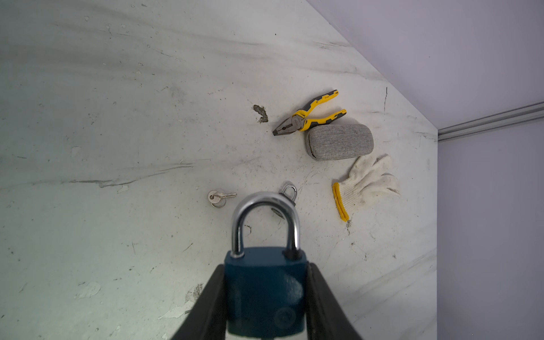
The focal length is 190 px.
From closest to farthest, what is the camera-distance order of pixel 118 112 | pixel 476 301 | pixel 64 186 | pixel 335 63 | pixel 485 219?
pixel 64 186 < pixel 118 112 < pixel 335 63 < pixel 476 301 < pixel 485 219

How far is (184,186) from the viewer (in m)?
0.24

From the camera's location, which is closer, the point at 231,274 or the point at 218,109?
the point at 231,274

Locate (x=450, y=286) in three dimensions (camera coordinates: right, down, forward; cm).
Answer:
(48.1, 29.2, 50.0)

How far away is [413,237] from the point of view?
46.5 centimetres

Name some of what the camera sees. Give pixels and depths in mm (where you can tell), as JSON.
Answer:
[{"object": "small padlock", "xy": [289, 191], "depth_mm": 310}, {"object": "silver shackle", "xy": [265, 206]}, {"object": "ring", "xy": [217, 198]}, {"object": "blue padlock", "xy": [265, 294], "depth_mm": 81}]

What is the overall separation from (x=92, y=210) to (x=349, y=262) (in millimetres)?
387

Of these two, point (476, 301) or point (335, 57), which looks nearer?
point (335, 57)

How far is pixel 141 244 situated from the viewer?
21.0 centimetres

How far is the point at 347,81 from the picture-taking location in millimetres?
425

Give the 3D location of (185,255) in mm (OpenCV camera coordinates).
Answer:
(-98, 99, 228)

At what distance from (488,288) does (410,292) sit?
0.21 m

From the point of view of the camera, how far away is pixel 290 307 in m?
0.08

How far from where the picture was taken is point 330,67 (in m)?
0.40

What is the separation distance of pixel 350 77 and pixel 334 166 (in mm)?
208

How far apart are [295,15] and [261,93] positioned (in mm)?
190

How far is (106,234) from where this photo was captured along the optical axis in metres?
0.20

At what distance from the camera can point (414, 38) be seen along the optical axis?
0.42m
